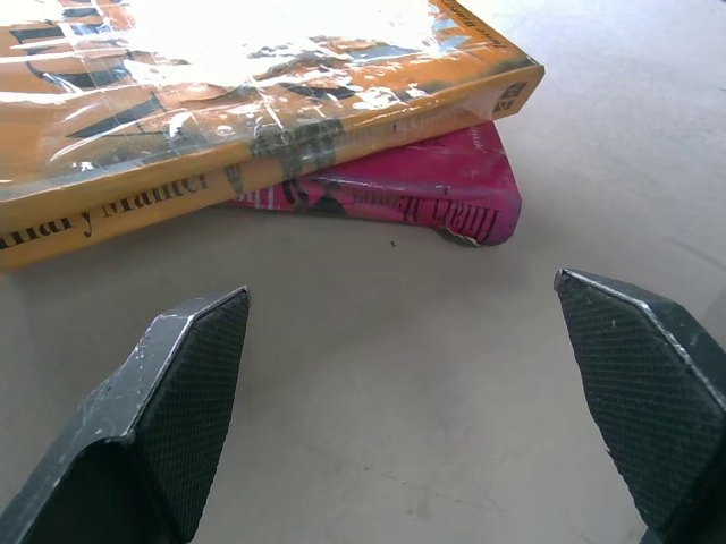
Q: As seen in the photo, which lies farther from the camera: the point at <43, 65> or the point at <329, 53>? Tell me briefly.
A: The point at <329, 53>.
Q: Depth estimate for the point at <689, 224>, please. Answer in a sentence.
A: I'd estimate 23.1 centimetres.
Q: What's the additional depth of the point at <581, 124> compared with the point at <354, 73>? Answer in a sentence.
A: The point at <581, 124> is farther by 9.4 centimetres.
